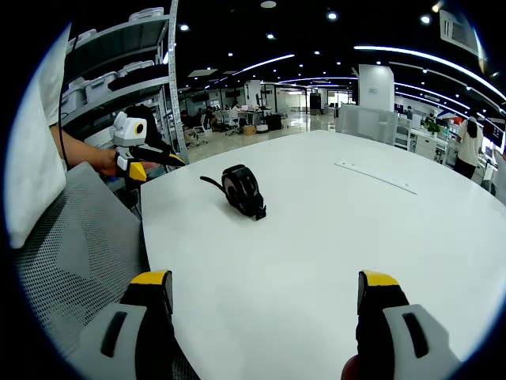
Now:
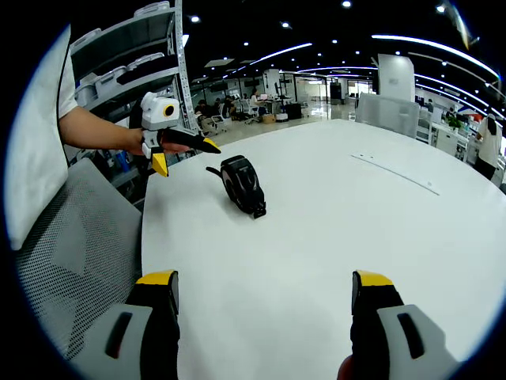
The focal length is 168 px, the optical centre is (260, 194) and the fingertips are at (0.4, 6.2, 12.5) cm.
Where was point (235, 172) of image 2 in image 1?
[238, 180]
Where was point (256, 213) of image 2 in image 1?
[258, 216]
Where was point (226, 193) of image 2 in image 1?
[226, 199]
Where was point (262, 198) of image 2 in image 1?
[262, 202]
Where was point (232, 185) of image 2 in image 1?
[235, 191]
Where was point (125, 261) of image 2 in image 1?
[129, 265]
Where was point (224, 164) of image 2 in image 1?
[227, 172]
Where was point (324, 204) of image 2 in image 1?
[316, 205]
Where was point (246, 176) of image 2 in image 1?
[249, 183]
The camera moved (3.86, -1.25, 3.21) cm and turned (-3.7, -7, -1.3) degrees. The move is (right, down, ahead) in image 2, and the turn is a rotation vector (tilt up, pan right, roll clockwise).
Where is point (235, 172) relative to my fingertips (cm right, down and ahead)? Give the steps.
Match in image 1: (238, 180)
Lens distortion: small
With the camera's turn undone = (238, 180) rotated by (3.7, 7, 1.3) degrees = (259, 169)
Parallax in x = 259 - 235 = 24 px
Pixels from centre = 259 - 260 = -1 px
Depth = (focal length * move right - pixels from centre * move ahead) / parallax = (168 * 3.86 - (-1) * 3.21) / 24 = (648.48 - (-3.21)) / 24 = 651.69 / 24 = 27.2 cm
Right of the camera = (x - centre x) * depth / focal length = (235 - 260) * 27.2 / 168 = -4.0 cm
Down from the camera = (y - centre y) * depth / focal length = (172 - 194) * 27.2 / 168 = -3.6 cm
From the fingertips = (right, down, depth) - fingertips = (-4.0, -3.6, 27.2) - (0.4, 6.2, 12.5) = (-4.4, -9.8, 14.7) cm
Would the fingertips close on that exact spot? no
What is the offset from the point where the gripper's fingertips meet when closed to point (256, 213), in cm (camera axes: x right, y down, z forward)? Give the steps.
Match in image 1: (258, 216)
Lens distortion: small
With the camera's turn undone = (258, 216) rotated by (3.7, 7, 1.3) degrees = (278, 205)
Parallax in x = 278 - 256 = 22 px
Pixels from centre = 278 - 260 = 18 px
Depth = (focal length * move right - pixels from centre * move ahead) / parallax = (168 * 3.86 - 18 * 3.21) / 22 = (648.48 - 57.78) / 22 = 590.7 / 22 = 26.9 cm
Right of the camera = (x - centre x) * depth / focal length = (256 - 260) * 26.9 / 168 = -0.6 cm
Down from the camera = (y - centre y) * depth / focal length = (213 - 194) * 26.9 / 168 = 3.0 cm
From the fingertips = (right, down, depth) - fingertips = (-0.6, 3.0, 26.9) - (0.4, 6.2, 12.5) = (-1.0, -3.2, 14.4) cm
Would the fingertips close on that exact spot? no
